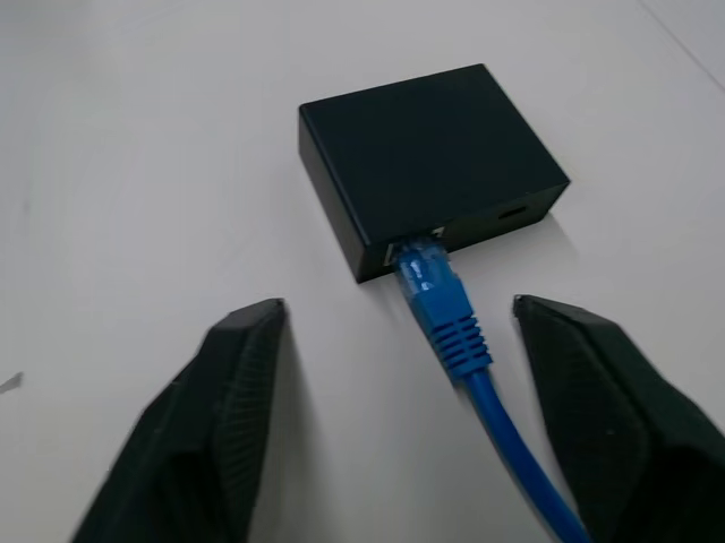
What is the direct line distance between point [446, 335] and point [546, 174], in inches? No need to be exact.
Approx. 2 inches.
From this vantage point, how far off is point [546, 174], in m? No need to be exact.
Approx. 0.11 meters.
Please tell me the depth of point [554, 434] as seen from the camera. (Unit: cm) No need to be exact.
Approx. 8 centimeters.
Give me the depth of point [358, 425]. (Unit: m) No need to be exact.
Approx. 0.10 meters.
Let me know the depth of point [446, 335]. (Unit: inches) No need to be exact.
Approx. 4 inches.
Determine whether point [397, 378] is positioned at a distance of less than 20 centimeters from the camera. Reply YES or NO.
YES.
